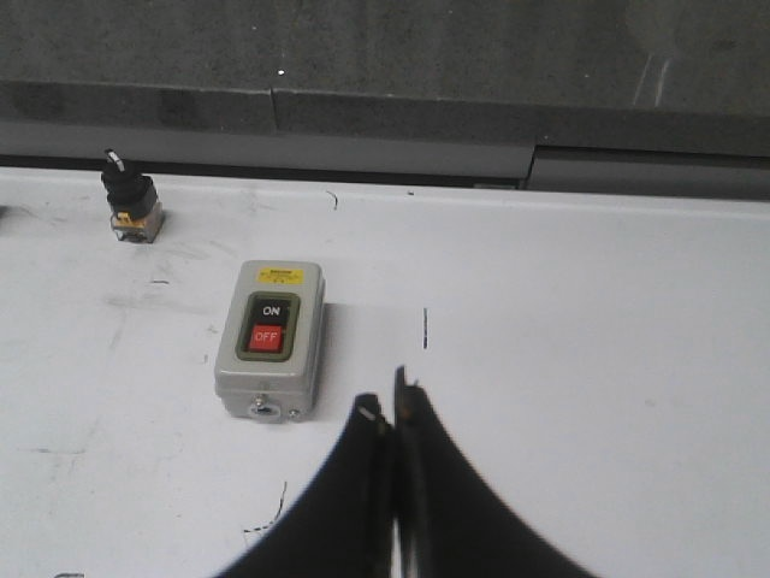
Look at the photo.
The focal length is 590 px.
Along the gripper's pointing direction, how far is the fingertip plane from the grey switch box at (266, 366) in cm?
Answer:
20.8 cm.
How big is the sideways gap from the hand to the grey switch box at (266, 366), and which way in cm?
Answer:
Left by 7.2 cm.
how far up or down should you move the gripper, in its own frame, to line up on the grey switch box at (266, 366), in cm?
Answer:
Down by 10.1 cm.
